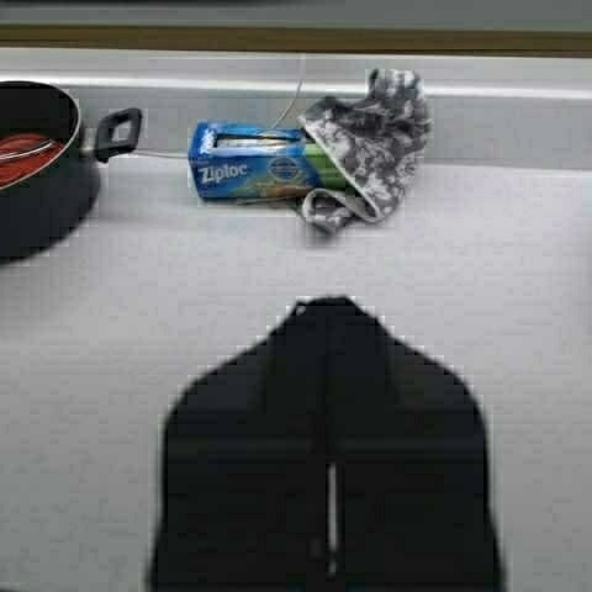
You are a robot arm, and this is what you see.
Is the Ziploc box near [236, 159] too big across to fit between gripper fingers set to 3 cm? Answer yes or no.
yes
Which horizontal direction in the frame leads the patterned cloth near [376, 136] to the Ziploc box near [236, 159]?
left
